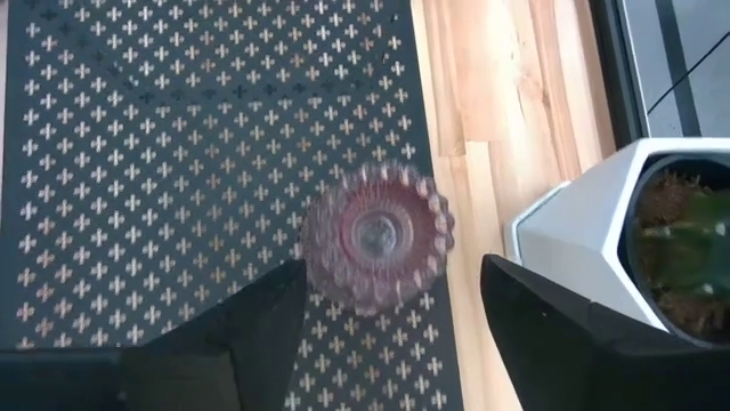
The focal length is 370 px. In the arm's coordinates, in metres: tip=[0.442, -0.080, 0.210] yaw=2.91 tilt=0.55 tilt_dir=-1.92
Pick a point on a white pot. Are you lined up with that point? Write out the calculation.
White pot: pixel (561, 238)
Going straight down, the gripper lands at: (397, 271)
Error right in the image ≈ 0.134 m
Error up in the image ≈ 0.025 m
Image right, in the arm's axes = (cos(yaw), sin(yaw)) = (cos(2.91), sin(2.91)) = (-0.973, 0.230)
Image up, in the arm's axes = (-sin(yaw), cos(yaw)) = (-0.230, -0.973)
Move = error right × image right + error up × image up = 0.134 × (-0.973, 0.230) + 0.025 × (-0.230, -0.973) = (-0.136, 0.006) m
Target = tip + move = (0.442, -0.080) + (-0.136, 0.006) = (0.306, -0.074) m
Length of the move = √((-0.136)² + 0.006²) = 0.136 m
Lined up (within 0.02 m)? 0.136 ≥ 0.02, so no
